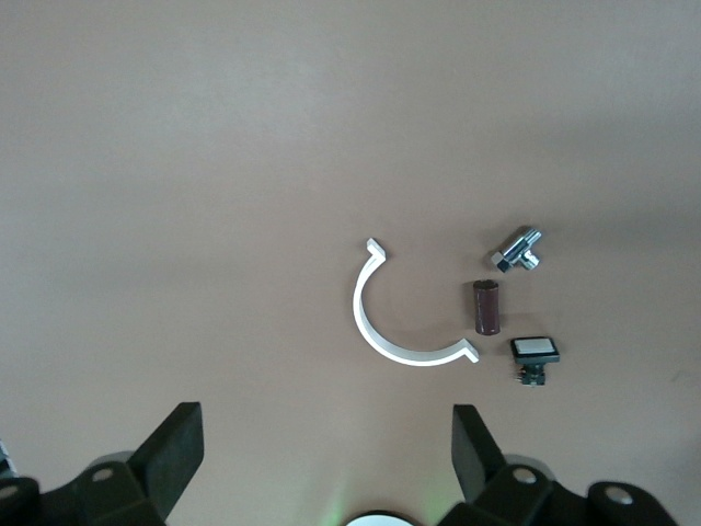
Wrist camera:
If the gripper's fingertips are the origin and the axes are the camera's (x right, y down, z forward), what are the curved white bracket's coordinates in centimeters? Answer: (9.4, 5.4, 37.6)
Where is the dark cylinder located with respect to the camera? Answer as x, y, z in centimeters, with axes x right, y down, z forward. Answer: (15.1, 2.5, 48.5)
